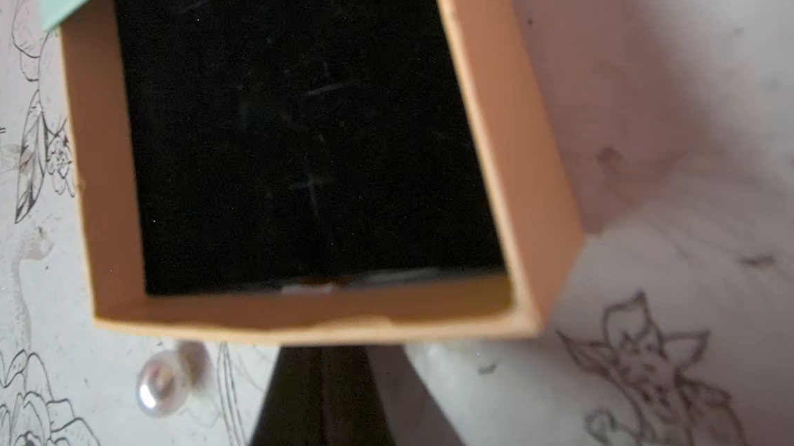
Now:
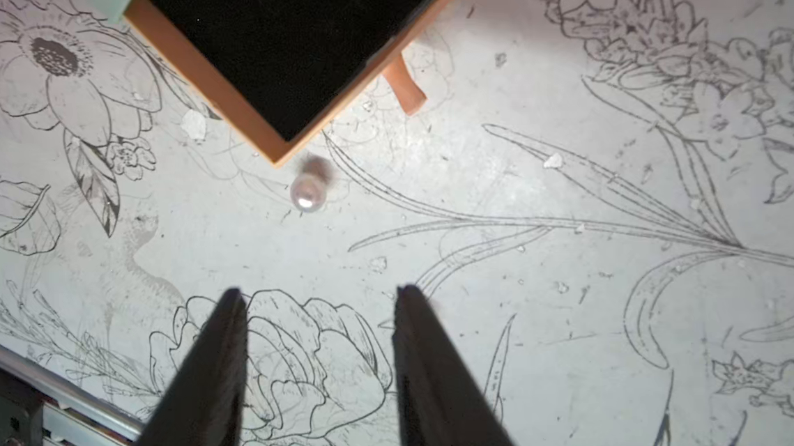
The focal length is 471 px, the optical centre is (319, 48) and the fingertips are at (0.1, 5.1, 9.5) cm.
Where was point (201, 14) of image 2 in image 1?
[143, 66]
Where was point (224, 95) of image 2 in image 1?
[108, 176]
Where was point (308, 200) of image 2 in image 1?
[153, 397]
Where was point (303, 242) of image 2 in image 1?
[139, 426]
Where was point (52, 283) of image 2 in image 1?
out of view
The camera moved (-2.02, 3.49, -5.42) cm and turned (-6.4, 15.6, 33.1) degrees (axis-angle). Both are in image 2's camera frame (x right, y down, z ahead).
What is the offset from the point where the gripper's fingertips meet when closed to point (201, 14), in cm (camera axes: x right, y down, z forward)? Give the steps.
Same point in image 1: (143, 66)
Lens distortion: small
Without the rotation = (143, 66) rotated by (6.4, -15.6, -33.1) degrees = (17, 160)
Disparity in x = 17 - 201 = -184 px
Pixels from centre = 17 - 319 = -302 px
Depth = (focal length · move right - pixels from centre · move ahead) / disparity = (471 · (-2.02) - (-302) · (-5.42)) / (-184) = (-951.42 - 1636.84) / (-184) = -2588.26 / (-184) = 14.1 cm
Right of the camera = (x - centre x) · depth / focal length = (201 - 319) · 14.1 / 471 = -3.5 cm
Down from the camera = (y - centre y) · depth / focal length = (14 - 48) · 14.1 / 471 = -1.0 cm
Offset = (right, down, depth) - fingertips = (-3.5, -1.0, 14.1) - (0.1, 5.1, 9.5) = (-3.6, -6.1, 4.6) cm
If I closed now, would that point be between the fingertips? no
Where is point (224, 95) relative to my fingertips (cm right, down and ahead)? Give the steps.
Same point in image 1: (108, 176)
Lens distortion: small
Without the rotation = (108, 176) rotated by (6.4, -15.6, -33.1) degrees = (58, 279)
Disparity in y = 279 - 95 = 184 px
Pixels from centre = 279 - 48 = 231 px
Depth = (focal length · move down - pixels from centre · move ahead) / disparity = (471 · 3.49 - 231 · (-5.42)) / 184 = (1643.79 - (-1252.02)) / 184 = 2895.81 / 184 = 15.7 cm
Right of the camera ≈ -3.1 cm
Down from the camera ≈ 1.4 cm
Offset = (right, down, depth) - fingertips = (-3.1, 1.4, 15.7) - (0.1, 5.1, 9.5) = (-3.2, -3.7, 6.2) cm
If I closed now, would that point be between the fingertips? no
